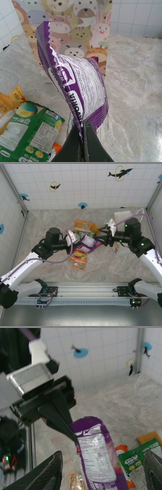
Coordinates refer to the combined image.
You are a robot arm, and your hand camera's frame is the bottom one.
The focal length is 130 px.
### Before approaching the packet at [96, 460], how far must I move horizontally and vertically to be lined up?
1. left by 1cm / up by 6cm
2. left by 1cm / down by 6cm
2.

### How far is the packet at [96, 460] in front of your fingers, counting only the gripper's forward direction?
1. 3cm
2. 8cm
3. 13cm
4. 5cm
4.

